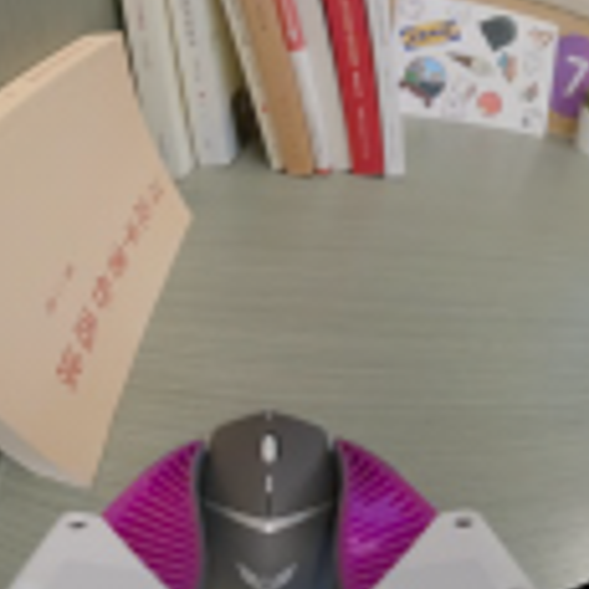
**From this vantage point, how far off is pixel (x=437, y=186)?
A. 80 centimetres
B. 18 centimetres
C. 38 centimetres**
C.

**I'd like to know how much farther pixel (x=110, y=227) is than pixel (x=79, y=432) from where the camera is.
A. 4 centimetres
B. 2 centimetres**
A.

**How far into the scene is pixel (x=23, y=110), counting from the camera?
A. 15 centimetres
B. 40 centimetres
C. 25 centimetres**
A.

**Could you estimate how much farther pixel (x=181, y=248) is from the camera than pixel (x=309, y=463)?
A. 18 centimetres
B. 10 centimetres**
A.

